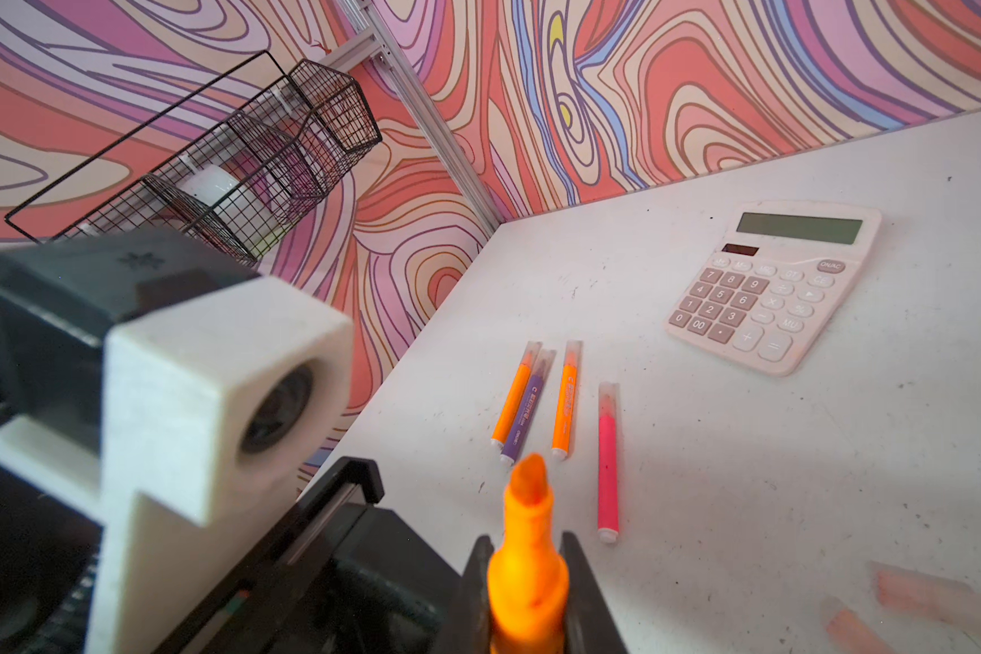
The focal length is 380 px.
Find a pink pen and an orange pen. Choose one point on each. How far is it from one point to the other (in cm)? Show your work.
Pink pen: at (606, 464), depth ~ 31.0 cm
Orange pen: at (529, 505), depth ~ 6.2 cm
Difference across the image ~ 9.9 cm
Depth difference = 31.0 - 6.2 = 24.8 cm
Distance = sqrt(difference across the image**2 + depth difference**2) = sqrt(9.9**2 + 24.8**2) = 26.7 cm
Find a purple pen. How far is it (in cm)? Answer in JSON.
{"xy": [526, 406], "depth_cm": 40.8}
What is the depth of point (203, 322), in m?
0.059
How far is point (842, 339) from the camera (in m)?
0.285
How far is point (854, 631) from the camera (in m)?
0.192
